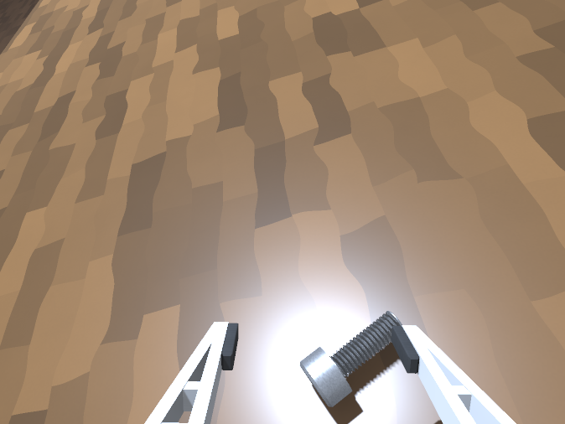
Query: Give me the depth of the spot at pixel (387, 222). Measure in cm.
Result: 16.8 centimetres, roughly.
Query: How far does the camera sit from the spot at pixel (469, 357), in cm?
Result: Maybe 12.8 centimetres.
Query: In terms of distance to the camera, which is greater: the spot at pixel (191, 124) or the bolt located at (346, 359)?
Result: The spot at pixel (191, 124) is deeper.
